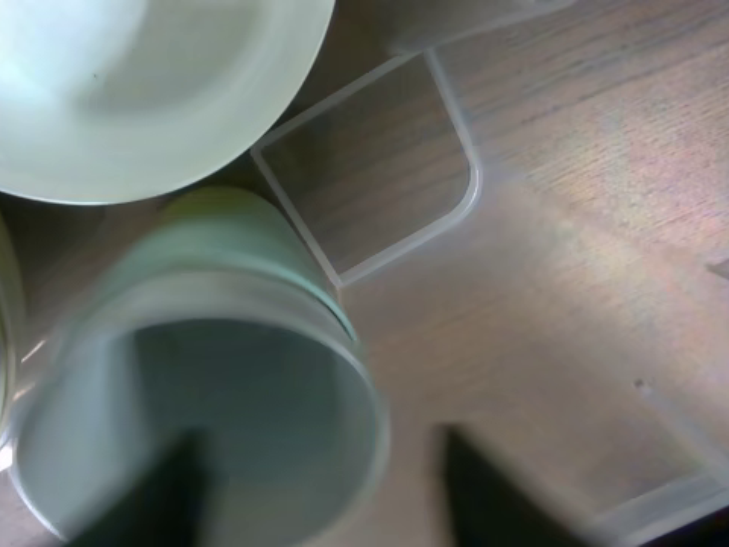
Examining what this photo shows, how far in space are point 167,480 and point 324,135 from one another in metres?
0.148

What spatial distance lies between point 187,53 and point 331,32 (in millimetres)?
54

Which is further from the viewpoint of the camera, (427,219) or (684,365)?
(684,365)

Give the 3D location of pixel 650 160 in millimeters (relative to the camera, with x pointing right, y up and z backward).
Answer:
(124, 49, -223)

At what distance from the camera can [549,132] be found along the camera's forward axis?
0.682 ft

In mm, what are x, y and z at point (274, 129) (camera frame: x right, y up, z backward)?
(-34, 54, -184)

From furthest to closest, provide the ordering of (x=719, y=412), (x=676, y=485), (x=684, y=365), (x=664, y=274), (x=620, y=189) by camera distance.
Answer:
(x=676, y=485)
(x=719, y=412)
(x=684, y=365)
(x=664, y=274)
(x=620, y=189)

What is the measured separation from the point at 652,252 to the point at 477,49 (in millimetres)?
133

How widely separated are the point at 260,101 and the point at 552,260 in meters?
0.161

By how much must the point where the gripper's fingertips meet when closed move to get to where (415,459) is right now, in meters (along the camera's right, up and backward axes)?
(0.036, -0.069, -0.179)

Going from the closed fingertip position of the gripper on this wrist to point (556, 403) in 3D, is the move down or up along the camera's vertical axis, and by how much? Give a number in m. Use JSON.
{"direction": "down", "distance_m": 0.037}

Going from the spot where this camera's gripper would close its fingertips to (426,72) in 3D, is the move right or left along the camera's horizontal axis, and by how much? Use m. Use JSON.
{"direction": "right", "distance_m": 0.031}

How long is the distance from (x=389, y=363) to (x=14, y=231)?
0.170 m

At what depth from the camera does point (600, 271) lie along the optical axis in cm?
24.3

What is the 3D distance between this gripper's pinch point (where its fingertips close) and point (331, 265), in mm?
125

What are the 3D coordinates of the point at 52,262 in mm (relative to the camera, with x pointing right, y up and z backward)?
(-124, 5, -186)

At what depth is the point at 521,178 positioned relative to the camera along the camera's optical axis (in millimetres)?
214

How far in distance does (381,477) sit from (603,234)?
6.71 inches

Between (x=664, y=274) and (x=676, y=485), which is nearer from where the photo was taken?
(x=664, y=274)

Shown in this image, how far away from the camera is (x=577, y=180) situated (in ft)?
0.721

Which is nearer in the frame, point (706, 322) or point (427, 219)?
point (427, 219)

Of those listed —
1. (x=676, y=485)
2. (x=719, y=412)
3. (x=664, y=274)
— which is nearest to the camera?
(x=664, y=274)

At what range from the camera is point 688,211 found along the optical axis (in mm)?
238

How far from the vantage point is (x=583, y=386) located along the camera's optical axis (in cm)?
27.4

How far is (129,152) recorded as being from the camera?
134 millimetres

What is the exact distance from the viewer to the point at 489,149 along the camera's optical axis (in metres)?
0.206

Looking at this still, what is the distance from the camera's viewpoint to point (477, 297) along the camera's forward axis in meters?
0.236
